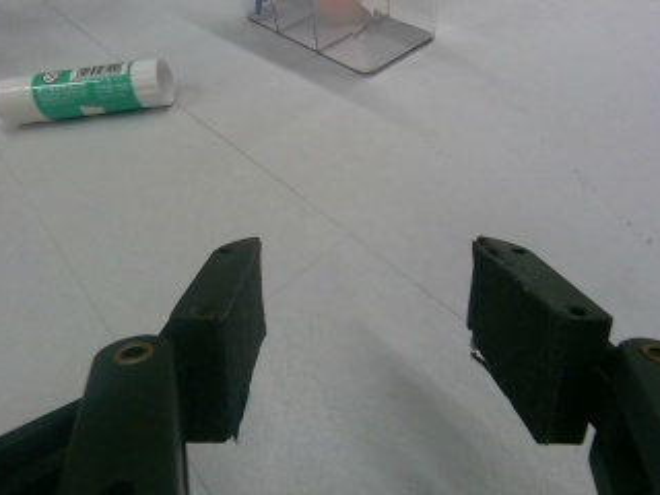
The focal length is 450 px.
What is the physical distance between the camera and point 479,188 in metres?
0.187

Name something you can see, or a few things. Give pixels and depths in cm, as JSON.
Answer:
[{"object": "glue stick", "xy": [81, 89], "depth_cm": 24.0}]

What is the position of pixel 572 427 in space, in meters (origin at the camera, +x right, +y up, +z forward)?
(0.039, -0.029, 0.073)

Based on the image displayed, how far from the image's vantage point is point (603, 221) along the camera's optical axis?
0.555 feet

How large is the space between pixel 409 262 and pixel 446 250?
1.5 centimetres

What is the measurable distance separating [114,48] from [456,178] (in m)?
0.261

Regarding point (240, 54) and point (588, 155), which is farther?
point (240, 54)

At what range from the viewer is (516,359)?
0.082m

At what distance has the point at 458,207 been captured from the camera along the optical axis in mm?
182

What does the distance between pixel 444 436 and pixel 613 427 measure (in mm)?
70

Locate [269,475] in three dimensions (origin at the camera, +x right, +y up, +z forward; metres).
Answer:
(-0.017, -0.065, 0.128)

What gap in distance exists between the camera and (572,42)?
0.246 metres

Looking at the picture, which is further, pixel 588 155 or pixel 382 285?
pixel 588 155

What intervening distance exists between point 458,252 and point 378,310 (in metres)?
0.039

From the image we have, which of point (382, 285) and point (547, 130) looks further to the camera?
point (547, 130)

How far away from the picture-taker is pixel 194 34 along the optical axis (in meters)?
0.309

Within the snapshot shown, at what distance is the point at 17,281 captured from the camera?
0.185 metres

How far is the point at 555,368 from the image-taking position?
7.1cm
